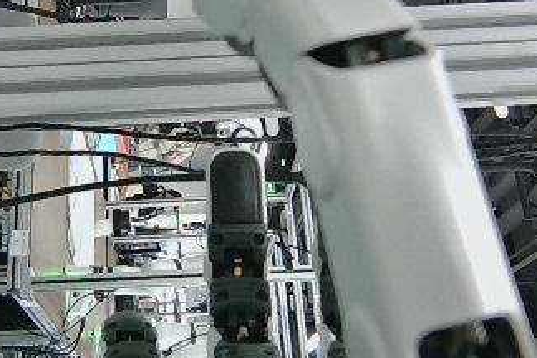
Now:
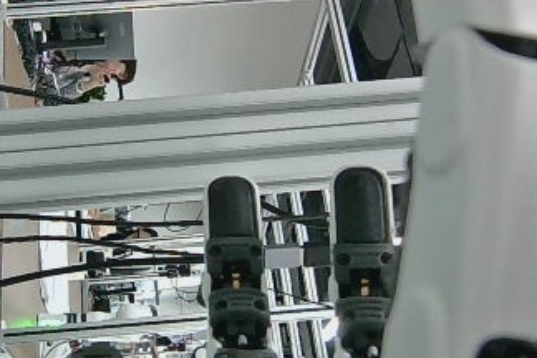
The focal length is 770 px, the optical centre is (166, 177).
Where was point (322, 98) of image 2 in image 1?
hidden
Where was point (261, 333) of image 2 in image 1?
on the gripper
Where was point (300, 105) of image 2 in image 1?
hidden
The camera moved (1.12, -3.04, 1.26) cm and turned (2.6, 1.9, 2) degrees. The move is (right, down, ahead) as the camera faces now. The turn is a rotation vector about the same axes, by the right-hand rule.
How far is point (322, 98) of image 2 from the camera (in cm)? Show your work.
In image 1: hidden, so can't triangulate
Depth ≈ 45.6 cm
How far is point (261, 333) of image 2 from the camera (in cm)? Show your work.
In image 1: it moves with the camera, so can't triangulate
Depth ≈ 21.4 cm
